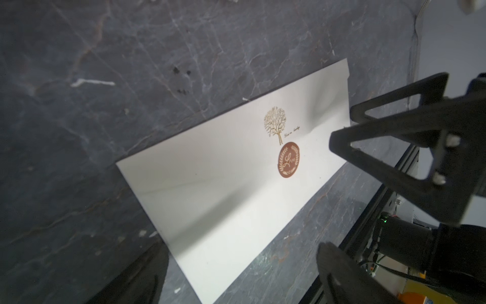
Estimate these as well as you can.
Determine the lateral and vertical displacement of the end effector required to align it with the paper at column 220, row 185 in the gripper frame. Report lengths in cm. Roughly is fine. Use signs: + is right and up.

-1, +2

How far should the end effector advance along its axis to be level with the paper (cm)? Roughly is fine.

3

